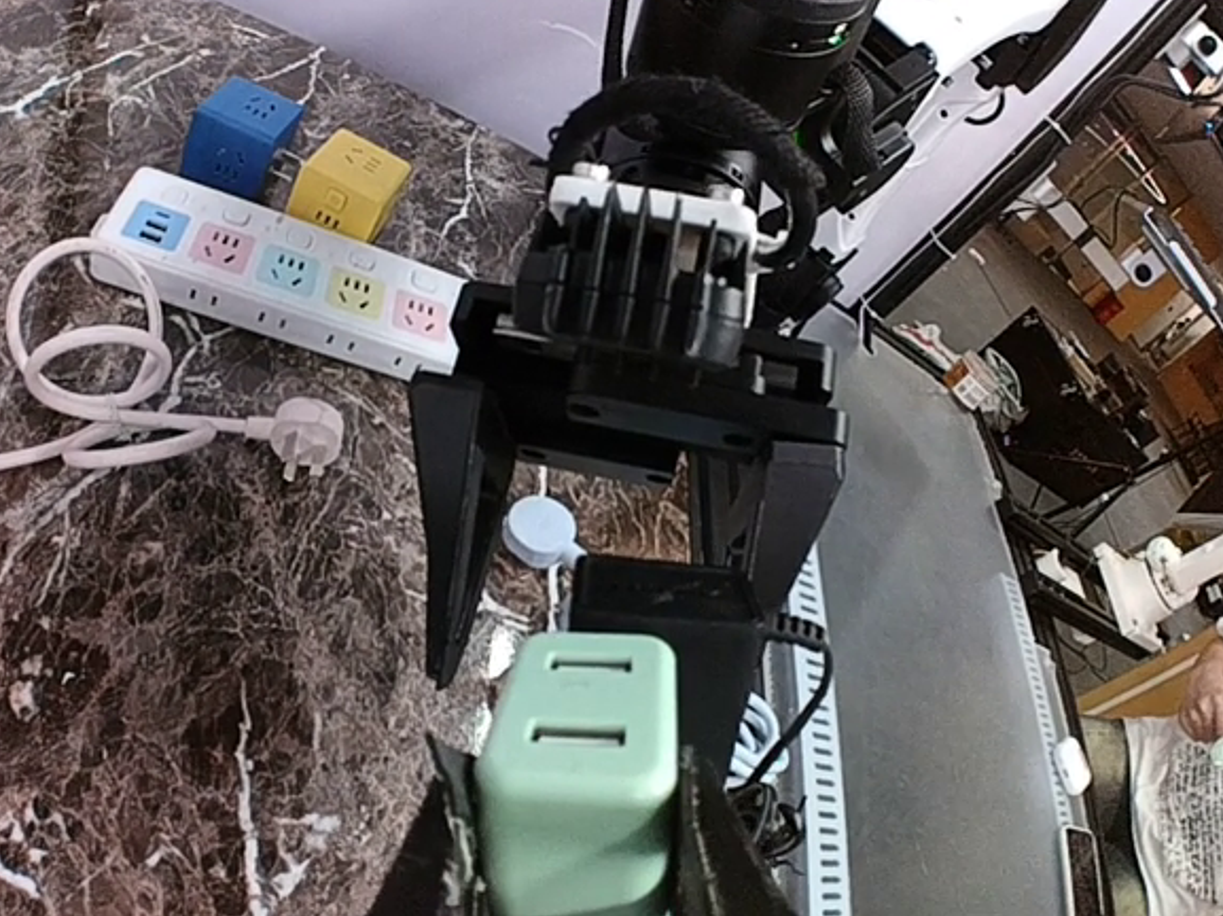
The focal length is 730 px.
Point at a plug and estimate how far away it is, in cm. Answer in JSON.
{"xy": [306, 431], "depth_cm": 33.8}
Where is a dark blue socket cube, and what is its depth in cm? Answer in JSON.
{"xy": [244, 121], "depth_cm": 39.9}
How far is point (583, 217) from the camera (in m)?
0.107
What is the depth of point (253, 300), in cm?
36.8
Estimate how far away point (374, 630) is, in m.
0.327
